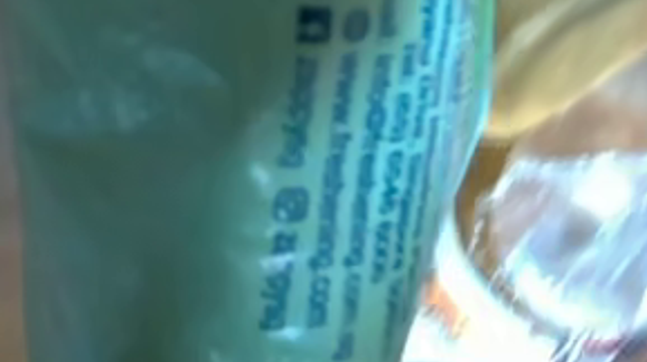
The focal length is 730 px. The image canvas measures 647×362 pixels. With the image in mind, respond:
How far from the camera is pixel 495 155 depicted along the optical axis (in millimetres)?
144

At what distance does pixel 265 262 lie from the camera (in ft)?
0.194

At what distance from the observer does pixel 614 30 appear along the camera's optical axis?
0.123 metres

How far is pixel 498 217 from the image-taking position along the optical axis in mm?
163

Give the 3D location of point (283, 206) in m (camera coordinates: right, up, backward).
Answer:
(-0.003, -0.002, -0.059)

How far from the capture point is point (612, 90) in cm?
13.6

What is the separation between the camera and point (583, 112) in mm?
139

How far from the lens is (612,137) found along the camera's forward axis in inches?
5.79

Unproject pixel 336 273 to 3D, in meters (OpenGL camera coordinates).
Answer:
(0.001, -0.007, -0.061)

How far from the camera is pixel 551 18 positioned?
11.8 cm

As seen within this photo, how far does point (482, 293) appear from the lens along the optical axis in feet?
0.621

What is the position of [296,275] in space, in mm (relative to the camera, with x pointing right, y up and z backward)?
(-2, -7, -60)
